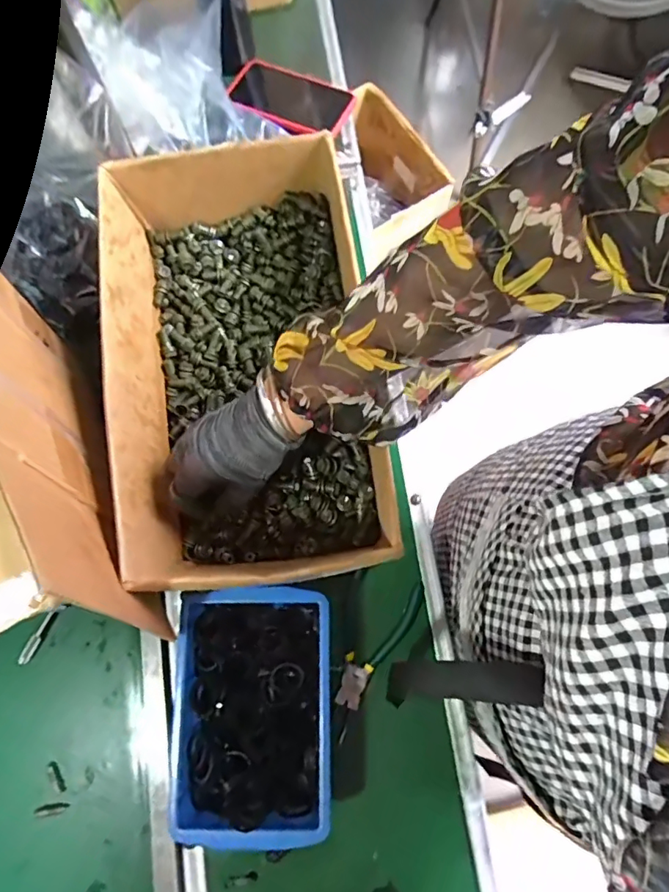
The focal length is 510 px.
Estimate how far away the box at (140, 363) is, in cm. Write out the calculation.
Endpoints: (211, 146), (266, 583)
Physical size ~ 41.8 cm
Size in pixels = sqrt((266 - 211)**2 + (583 - 146)**2) = 440 px
Depth = focal length * physical size / size in pixels = 510 * 41.8 / 440 = 48.5 cm
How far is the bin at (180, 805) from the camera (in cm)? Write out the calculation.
Endpoints: (250, 587), (250, 851)
Physical size ~ 24.6 cm
Size in pixels = 851 - 587 = 264 px
Depth = focal length * physical size / size in pixels = 510 * 24.6 / 264 = 47.5 cm
